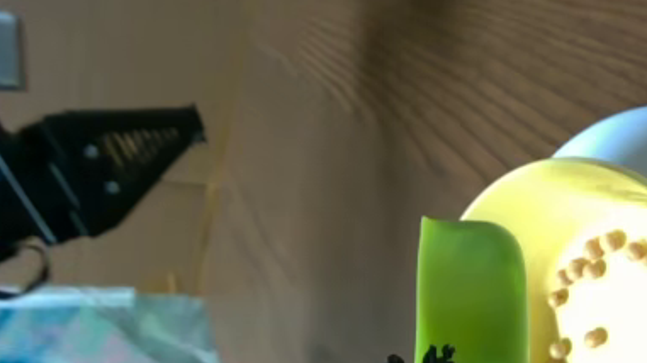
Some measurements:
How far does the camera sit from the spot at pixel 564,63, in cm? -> 25.6 centimetres
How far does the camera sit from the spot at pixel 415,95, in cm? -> 38.3 centimetres
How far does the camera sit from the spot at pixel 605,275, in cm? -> 17.0 centimetres
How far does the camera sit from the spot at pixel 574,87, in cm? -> 24.8 centimetres
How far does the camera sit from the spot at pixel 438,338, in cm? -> 10.6 centimetres
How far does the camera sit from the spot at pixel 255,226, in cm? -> 71.4 centimetres
